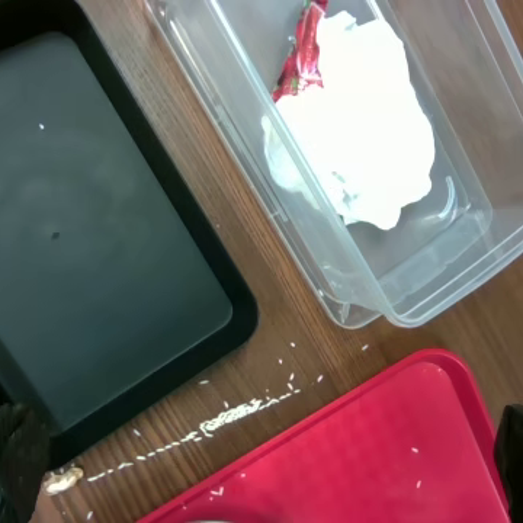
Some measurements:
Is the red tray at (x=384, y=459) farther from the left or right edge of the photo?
left
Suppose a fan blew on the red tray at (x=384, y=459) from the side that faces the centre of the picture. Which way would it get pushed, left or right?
right
